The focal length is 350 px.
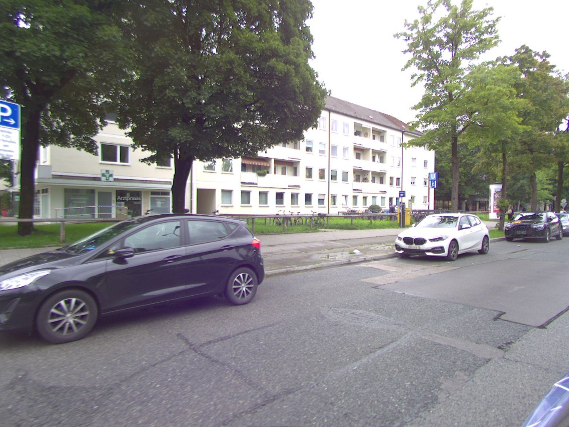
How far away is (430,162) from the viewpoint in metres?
59.7

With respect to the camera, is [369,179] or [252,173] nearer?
[252,173]

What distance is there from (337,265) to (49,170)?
70.7 ft

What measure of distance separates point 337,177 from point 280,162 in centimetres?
869

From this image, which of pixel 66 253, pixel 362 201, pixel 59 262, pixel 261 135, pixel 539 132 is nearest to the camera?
pixel 59 262

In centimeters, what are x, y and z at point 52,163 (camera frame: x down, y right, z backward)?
(-323, -1548, -2343)

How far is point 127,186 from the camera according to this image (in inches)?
1021

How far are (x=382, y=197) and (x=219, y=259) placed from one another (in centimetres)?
4774

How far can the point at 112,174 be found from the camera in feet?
83.4

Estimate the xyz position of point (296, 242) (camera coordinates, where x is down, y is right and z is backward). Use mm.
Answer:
(1076, 489, -13739)

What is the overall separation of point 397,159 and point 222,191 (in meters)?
30.5

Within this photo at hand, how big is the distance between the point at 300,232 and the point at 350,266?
8077 millimetres

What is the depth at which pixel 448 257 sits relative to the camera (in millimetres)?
10974

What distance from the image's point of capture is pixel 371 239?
15.6m

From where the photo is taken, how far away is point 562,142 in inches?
970

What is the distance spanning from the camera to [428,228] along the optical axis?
37.3 feet

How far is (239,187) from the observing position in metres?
33.6

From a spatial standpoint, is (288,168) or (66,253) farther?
(288,168)

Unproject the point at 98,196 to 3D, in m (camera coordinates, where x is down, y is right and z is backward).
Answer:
(-1.17, -13.43, -25.37)

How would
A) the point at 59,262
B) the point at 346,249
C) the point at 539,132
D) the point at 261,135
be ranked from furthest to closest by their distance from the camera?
the point at 539,132 > the point at 261,135 > the point at 346,249 > the point at 59,262

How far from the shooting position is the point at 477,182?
2512 inches

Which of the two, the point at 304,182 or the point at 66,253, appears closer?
the point at 66,253

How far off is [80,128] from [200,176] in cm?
1382
